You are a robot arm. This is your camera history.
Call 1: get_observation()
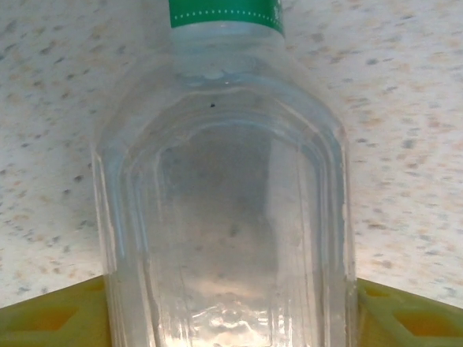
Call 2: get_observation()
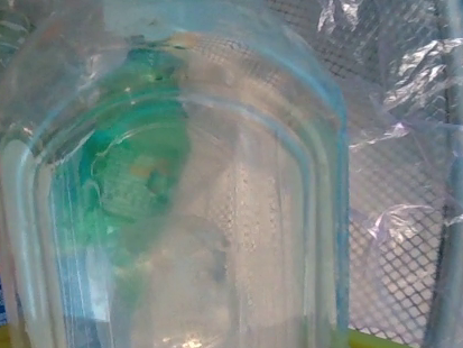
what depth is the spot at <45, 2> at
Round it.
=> 16 cm
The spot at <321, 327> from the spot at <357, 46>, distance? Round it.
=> 15 cm
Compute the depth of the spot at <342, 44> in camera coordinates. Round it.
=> 19 cm
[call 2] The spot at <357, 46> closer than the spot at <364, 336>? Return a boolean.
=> false
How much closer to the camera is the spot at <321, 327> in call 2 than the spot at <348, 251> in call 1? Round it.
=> 6 cm
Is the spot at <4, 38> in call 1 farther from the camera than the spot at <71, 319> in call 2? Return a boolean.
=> true
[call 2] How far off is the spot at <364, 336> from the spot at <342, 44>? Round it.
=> 14 cm
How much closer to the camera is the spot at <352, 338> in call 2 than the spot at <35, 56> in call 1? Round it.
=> 3 cm
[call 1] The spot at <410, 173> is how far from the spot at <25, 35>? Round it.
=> 16 cm
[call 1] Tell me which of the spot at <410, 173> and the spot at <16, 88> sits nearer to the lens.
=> the spot at <16, 88>
